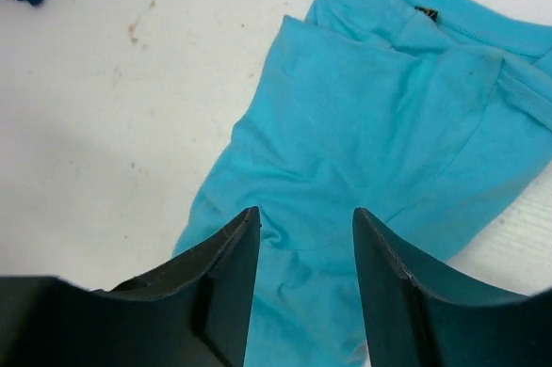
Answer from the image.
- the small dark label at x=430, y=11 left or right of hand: right
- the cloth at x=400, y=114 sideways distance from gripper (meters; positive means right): 0.06
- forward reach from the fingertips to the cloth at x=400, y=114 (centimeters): 11
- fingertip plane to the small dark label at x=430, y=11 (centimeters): 16
